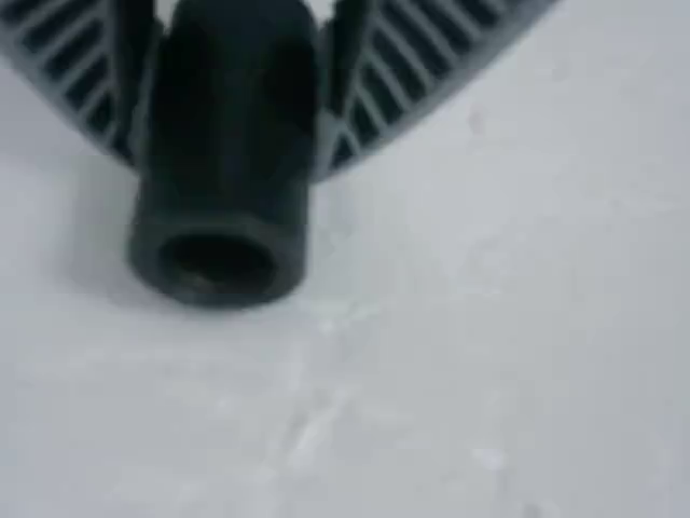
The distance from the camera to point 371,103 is 3.2 in.
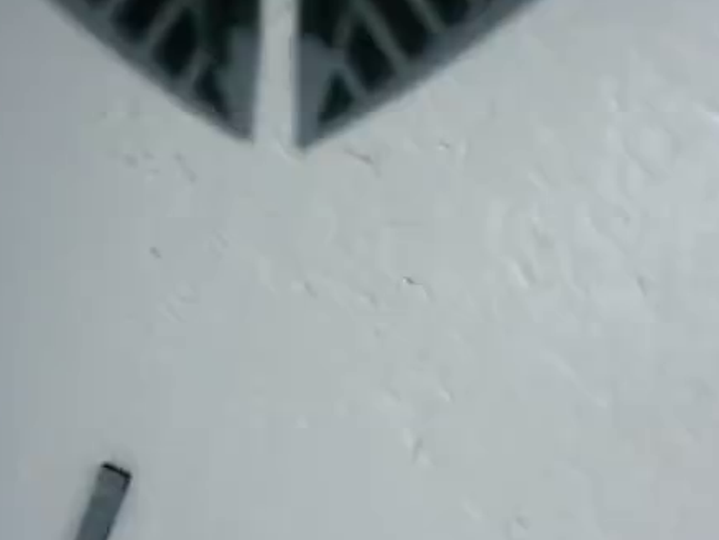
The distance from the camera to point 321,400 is 12.4 in.
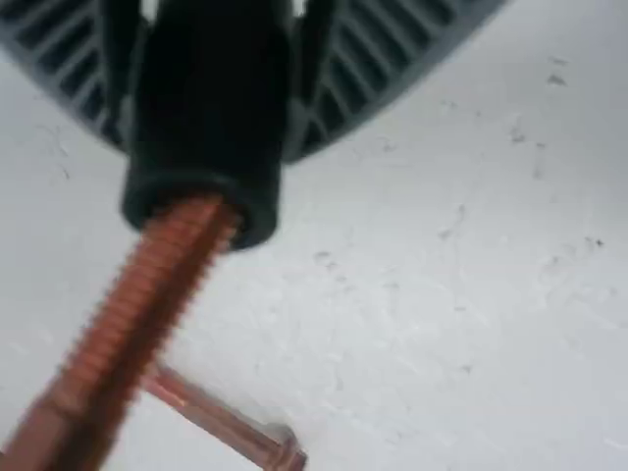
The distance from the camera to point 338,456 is 8.2 in.
